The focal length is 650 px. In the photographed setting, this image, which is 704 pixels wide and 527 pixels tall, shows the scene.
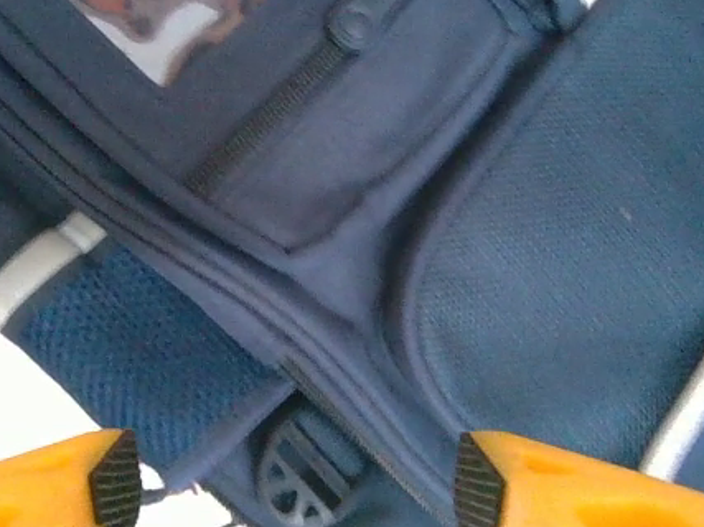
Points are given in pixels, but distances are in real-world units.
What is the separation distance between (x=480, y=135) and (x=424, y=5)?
44 mm

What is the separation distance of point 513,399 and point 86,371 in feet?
0.40

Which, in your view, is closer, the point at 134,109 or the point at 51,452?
the point at 51,452

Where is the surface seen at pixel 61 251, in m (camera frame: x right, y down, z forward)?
(-0.082, -0.003, 0.177)

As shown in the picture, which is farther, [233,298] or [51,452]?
[233,298]

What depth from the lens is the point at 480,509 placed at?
88 millimetres

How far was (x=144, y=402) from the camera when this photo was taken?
0.18 metres

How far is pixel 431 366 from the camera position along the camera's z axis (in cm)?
18.2

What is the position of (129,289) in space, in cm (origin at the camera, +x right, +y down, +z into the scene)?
(-6.4, 0.7, 18.4)

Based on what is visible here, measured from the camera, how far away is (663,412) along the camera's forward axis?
0.692 feet

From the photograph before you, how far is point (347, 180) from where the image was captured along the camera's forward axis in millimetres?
185

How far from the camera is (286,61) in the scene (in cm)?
18.5

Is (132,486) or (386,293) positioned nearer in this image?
(132,486)

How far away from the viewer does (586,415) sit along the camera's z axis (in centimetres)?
20.1

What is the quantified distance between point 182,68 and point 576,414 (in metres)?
0.15

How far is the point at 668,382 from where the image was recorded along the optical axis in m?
0.21

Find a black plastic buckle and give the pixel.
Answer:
(299, 478)
